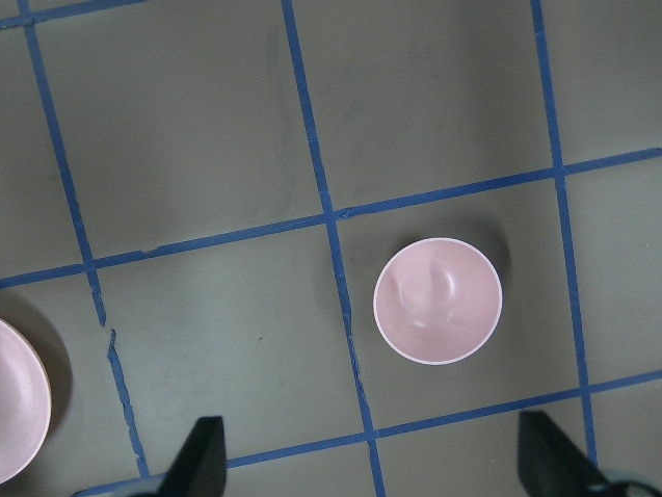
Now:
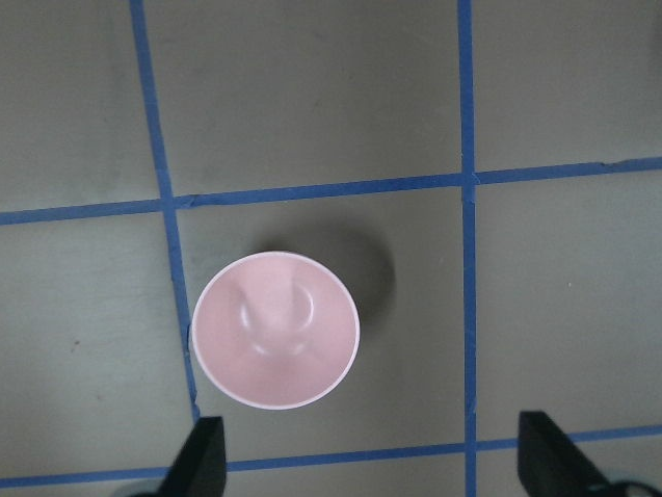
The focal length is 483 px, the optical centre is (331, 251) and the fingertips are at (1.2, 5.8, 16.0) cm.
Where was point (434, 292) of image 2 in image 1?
[542, 264]
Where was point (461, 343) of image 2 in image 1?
[568, 303]
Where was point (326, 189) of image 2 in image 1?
[451, 192]
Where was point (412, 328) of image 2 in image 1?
[528, 294]
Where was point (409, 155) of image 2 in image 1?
[512, 158]
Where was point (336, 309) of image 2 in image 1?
[477, 281]
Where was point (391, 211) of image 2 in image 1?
[502, 203]
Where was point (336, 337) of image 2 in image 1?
[478, 303]
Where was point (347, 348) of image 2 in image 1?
[492, 309]
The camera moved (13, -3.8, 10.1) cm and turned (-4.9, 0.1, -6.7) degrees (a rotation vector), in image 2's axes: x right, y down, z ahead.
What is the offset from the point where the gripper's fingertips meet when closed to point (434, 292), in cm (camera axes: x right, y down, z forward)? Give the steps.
In image 1: (542, 264)
Lens distortion: small
Corrected for the turn = (542, 264) rotated by (4.9, -0.1, 6.7) degrees = (540, 247)
Parallax in x = 540 - 434 = 106 px
Pixels from centre = 540 - 331 = 209 px
Depth = (focal length × move right - pixels from centre × move ahead) / parallax = (483 × 13 - 209 × 10.1) / 106 = (6279 - 2110.9) / 106 = 4168.1 / 106 = 39.3 cm
Right of the camera = (x - centre x) × depth / focal length = (434 - 331) × 39.3 / 483 = 8.4 cm
Down from the camera = (y - centre y) × depth / focal length = (292 - 251) × 39.3 / 483 = 3.3 cm
Offset = (right, down, depth) - fingertips = (8.4, 3.3, 39.3) - (1.2, 5.8, 16.0) = (7.2, -2.5, 23.3) cm
Would the fingertips close on that exact spot? no
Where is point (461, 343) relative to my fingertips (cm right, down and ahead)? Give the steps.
In image 1: (568, 303)
Lens distortion: small
Corrected for the turn = (568, 303) rotated by (4.9, -0.1, 6.7) degrees = (560, 289)
Parallax in x = 560 - 461 = 99 px
Pixels from centre = 560 - 331 = 229 px
Depth = (focal length × move right - pixels from centre × move ahead) / parallax = (483 × 13 - 229 × 10.1) / 99 = (6279 - 2312.9) / 99 = 3966.1 / 99 = 40.1 cm
Right of the camera = (x - centre x) × depth / focal length = (461 - 331) × 40.1 / 483 = 10.8 cm
Down from the camera = (y - centre y) × depth / focal length = (343 - 251) × 40.1 / 483 = 7.6 cm
Offset = (right, down, depth) - fingertips = (10.8, 7.6, 40.1) - (1.2, 5.8, 16.0) = (9.6, 1.8, 24.1) cm
Would the fingertips close on that exact spot? no
